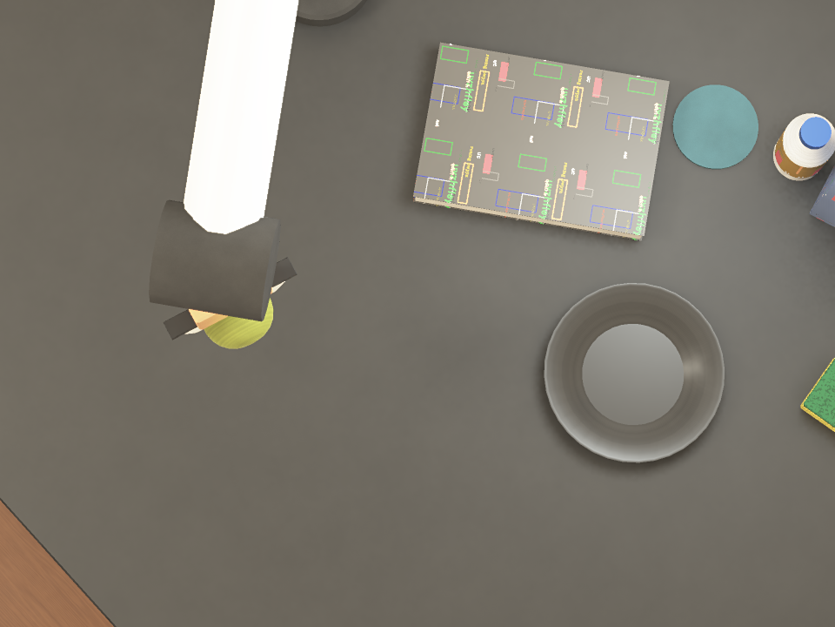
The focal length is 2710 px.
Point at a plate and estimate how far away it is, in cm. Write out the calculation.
Pixel: (634, 373)
Edge pixels: (544, 372), (724, 372)
Apparent size = 724 − 544 = 180 px
True size ≈ 18.0 cm
Distance from the camera = focal length × true size / apparent size = 2710 × 18.0 / 180 = 271.0 cm
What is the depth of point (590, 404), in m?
2.732
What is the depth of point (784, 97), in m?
2.780
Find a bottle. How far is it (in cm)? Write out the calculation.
Pixel: (804, 146)
Edge pixels: (784, 131), (824, 163)
Apparent size = √((824 − 784)² + (163 − 131)²) = 51 px
True size ≈ 5.1 cm
Distance from the camera = focal length × true size / apparent size = 2710 × 5.1 / 51 = 271.0 cm
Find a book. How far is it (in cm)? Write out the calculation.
Pixel: (541, 141)
Edge pixels: (426, 122), (656, 161)
Apparent size = √((656 − 426)² + (161 − 122)²) = 233 px
True size ≈ 23.5 cm
Distance from the camera = focal length × true size / apparent size = 2710 × 23.5 / 233 = 273.3 cm
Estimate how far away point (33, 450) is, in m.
2.730
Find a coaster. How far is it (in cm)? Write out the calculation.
Pixel: (715, 126)
Edge pixels: (677, 108), (753, 146)
Apparent size = √((753 − 677)² + (146 − 108)²) = 85 px
True size ≈ 8.7 cm
Distance from the camera = focal length × true size / apparent size = 2710 × 8.7 / 85 = 277.4 cm
